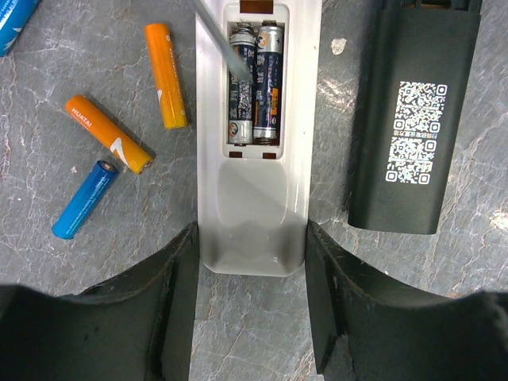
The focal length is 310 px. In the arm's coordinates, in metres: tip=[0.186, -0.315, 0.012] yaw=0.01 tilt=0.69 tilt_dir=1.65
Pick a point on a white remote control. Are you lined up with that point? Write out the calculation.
White remote control: pixel (252, 191)
Spot straight below the gripper: (254, 231)
Offset right in the image ≈ 0.000 m
Offset up in the image ≈ 0.022 m
Image right, in the arm's axes = (cos(yaw), sin(yaw)) = (cos(0.01), sin(0.01)) = (1.000, 0.010)
Image up, in the arm's axes = (-sin(yaw), cos(yaw)) = (-0.010, 1.000)
Move = offset right × image right + offset up × image up = 0.000 × (1.000, 0.010) + 0.022 × (-0.010, 1.000) = (0.000, 0.022) m
New position = tip + move = (0.186, -0.315) + (0.000, 0.022) = (0.186, -0.293) m
Length of the move = √(0.000² + 0.022²) = 0.022 m
Lined up (within 0.02 m)? 0.022 ≥ 0.02, so no
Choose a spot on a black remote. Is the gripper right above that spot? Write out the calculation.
Black remote: pixel (417, 119)
Spot straight below the gripper: (254, 231)
Offset right in the image ≈ 0.067 m
Offset up in the image ≈ 0.051 m
Image right, in the arm's axes = (cos(yaw), sin(yaw)) = (cos(0.01), sin(0.01)) = (1.000, 0.010)
Image up, in the arm's axes = (-sin(yaw), cos(yaw)) = (-0.010, 1.000)
Move = offset right × image right + offset up × image up = 0.067 × (1.000, 0.010) + 0.051 × (-0.010, 1.000) = (0.066, 0.052) m
New position = tip + move = (0.186, -0.315) + (0.066, 0.052) = (0.252, -0.263) m
Length of the move = √(0.066² + 0.052²) = 0.084 m
Lined up (within 0.02 m)? 0.084 ≥ 0.02, so no
